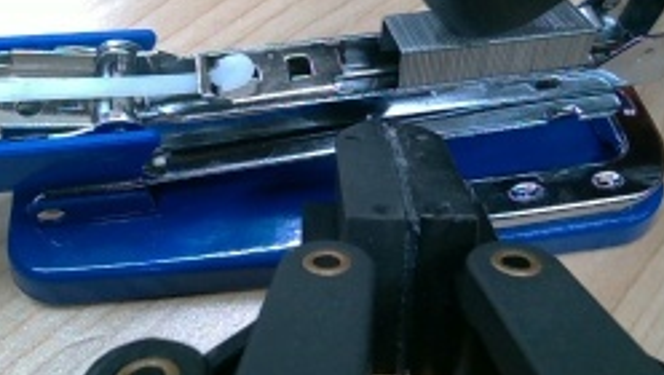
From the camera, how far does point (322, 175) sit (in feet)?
0.352

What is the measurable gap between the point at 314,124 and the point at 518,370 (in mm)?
61

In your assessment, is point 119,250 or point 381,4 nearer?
point 119,250

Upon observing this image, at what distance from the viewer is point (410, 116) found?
0.109 meters

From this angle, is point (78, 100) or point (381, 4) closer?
point (78, 100)

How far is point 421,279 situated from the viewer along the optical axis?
70 millimetres

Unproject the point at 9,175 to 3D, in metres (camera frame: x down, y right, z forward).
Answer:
(-0.002, -0.052, 0.092)

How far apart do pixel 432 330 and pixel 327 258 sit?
0.018m

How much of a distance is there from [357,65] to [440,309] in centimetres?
5.1

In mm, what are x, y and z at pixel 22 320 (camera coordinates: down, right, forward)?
(25, -57, 108)

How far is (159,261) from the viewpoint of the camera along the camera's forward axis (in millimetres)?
105

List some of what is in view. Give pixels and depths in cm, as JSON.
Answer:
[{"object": "metal magazine", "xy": [295, 70], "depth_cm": 10.4}]

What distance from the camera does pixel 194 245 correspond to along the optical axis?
107 millimetres

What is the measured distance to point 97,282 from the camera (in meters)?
0.105

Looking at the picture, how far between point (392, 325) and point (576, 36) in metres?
0.067

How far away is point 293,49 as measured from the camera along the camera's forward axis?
105mm

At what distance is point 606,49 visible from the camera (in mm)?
111

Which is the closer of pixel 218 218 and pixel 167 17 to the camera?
pixel 218 218
